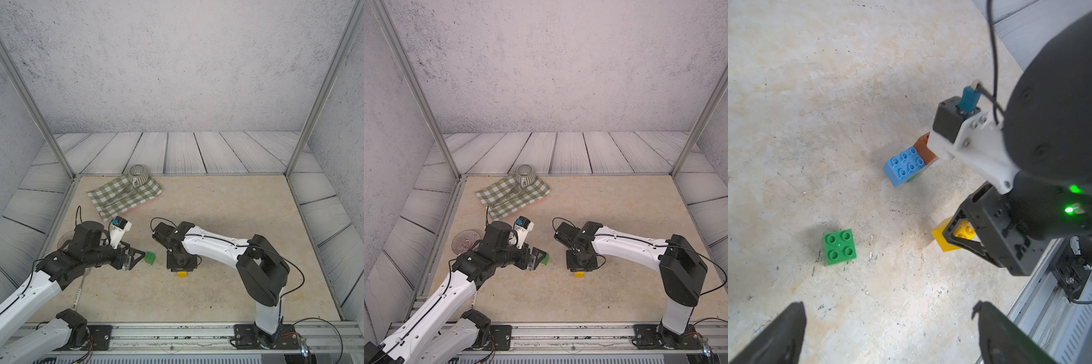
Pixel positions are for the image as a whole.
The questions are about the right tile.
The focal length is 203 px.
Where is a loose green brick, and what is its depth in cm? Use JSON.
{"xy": [839, 247], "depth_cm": 21.9}
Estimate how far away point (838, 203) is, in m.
0.272
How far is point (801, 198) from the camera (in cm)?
25.8
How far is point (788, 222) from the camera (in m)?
0.244
